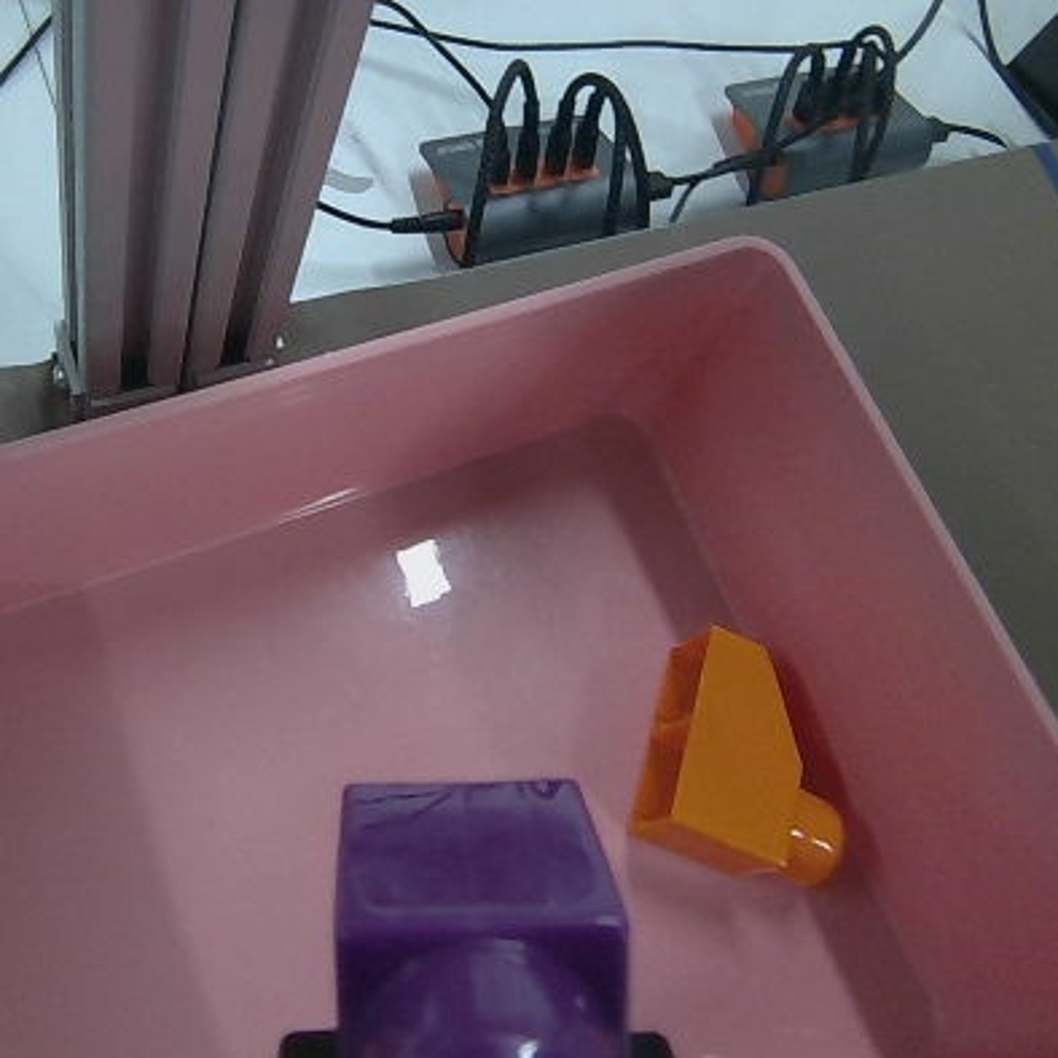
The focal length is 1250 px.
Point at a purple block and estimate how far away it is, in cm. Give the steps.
Pixel: (479, 925)
Edges: (337, 926), (627, 926)
Span in the image = 627 - 337 = 290 px
Actual span ≈ 3.4 cm
Distance from the camera = focal length × actual span / span in the image = 1250 × 3.4 / 290 = 14.7 cm
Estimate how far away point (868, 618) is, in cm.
36.8
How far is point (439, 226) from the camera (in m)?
0.56
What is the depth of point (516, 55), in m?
0.65
